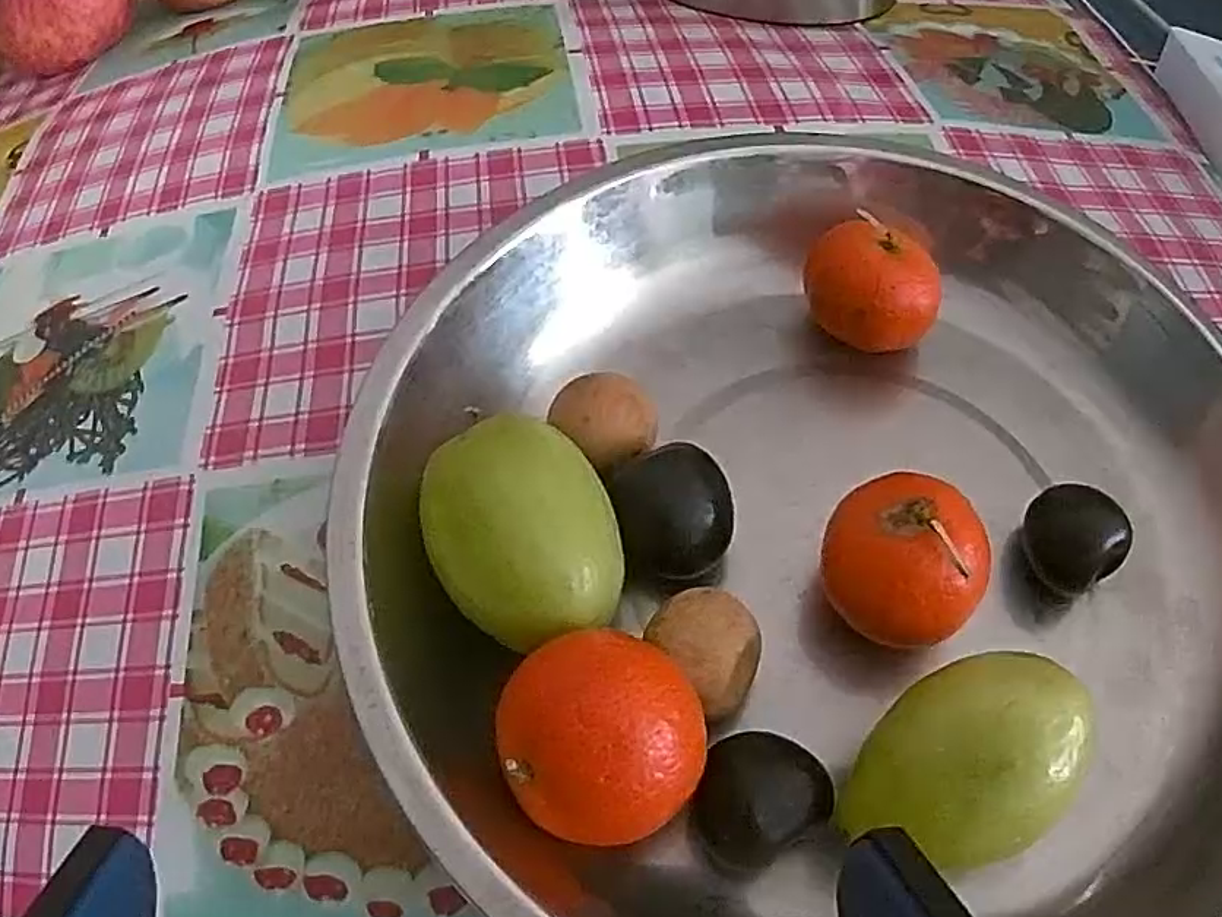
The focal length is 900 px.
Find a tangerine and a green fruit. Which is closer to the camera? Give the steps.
Tangerine: at (595, 723), depth ≈ 15.0 cm
Green fruit: at (522, 544), depth ≈ 17.1 cm
Comparison: 15.0 < 17.1
Closer to the camera: tangerine
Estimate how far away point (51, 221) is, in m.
0.304
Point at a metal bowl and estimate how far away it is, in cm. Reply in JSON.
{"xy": [1059, 366], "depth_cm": 20.5}
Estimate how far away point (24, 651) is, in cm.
21.5
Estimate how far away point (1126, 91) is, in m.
0.268
